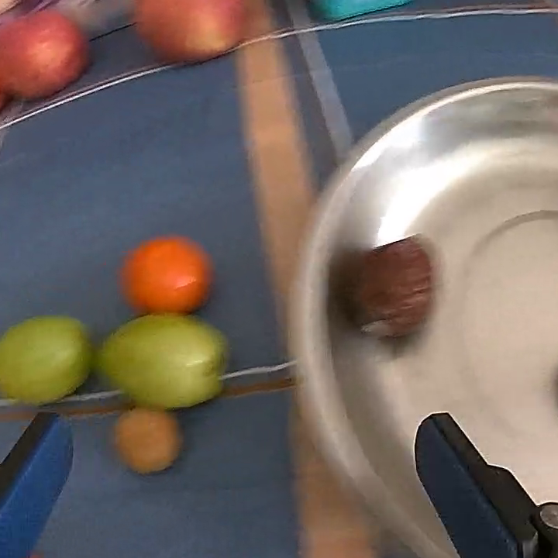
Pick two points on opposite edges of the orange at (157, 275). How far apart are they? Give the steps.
True size ≈ 4.0 cm
Edge pixels: (120, 275), (213, 275)
Size in pixels = 213 - 120 = 93 px
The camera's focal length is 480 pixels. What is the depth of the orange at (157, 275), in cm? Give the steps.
Depth = focal length × true size / size in pixels = 480 × 4.0 / 93 = 20.6 cm
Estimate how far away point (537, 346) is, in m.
0.166
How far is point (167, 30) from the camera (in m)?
0.265
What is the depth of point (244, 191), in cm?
22.9
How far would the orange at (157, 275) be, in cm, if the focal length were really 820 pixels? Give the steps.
Depth = focal length × true size / size in pixels = 820 × 4.0 / 93 = 35.3 cm
